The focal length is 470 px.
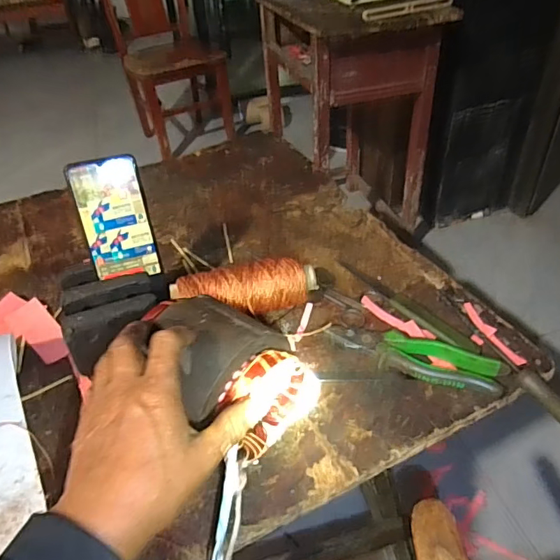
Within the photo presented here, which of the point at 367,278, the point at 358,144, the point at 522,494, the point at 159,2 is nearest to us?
the point at 367,278

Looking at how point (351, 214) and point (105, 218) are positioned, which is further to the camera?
point (351, 214)

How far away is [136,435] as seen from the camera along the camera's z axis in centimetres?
30.7

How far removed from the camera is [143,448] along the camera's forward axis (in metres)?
0.303

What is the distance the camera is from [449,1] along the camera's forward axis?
117.9 centimetres

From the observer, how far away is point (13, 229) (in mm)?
775

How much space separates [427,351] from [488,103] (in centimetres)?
127.2

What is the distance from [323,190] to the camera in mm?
812

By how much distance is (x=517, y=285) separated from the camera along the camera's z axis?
4.715 feet

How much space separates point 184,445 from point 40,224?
2.019ft

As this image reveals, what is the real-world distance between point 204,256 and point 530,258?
1218 mm

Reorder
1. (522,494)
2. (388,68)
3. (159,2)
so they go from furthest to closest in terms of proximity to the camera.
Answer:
(159,2)
(388,68)
(522,494)

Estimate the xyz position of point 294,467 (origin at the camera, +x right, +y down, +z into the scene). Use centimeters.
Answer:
(1.3, 17.6, 44.5)

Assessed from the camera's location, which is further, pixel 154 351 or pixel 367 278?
pixel 367 278

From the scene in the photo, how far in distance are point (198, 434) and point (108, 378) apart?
8.1 cm

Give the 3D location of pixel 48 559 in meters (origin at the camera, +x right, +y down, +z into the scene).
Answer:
(-0.122, 0.148, 0.251)

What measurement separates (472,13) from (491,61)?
164 millimetres

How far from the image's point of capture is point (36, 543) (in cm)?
26.2

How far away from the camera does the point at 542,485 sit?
0.988 metres

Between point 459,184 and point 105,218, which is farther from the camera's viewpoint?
point 459,184

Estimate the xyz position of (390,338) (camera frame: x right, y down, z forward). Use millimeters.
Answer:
(124, 66, 529)

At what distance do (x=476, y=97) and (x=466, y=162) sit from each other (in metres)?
0.220

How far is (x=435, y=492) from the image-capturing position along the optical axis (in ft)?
3.286
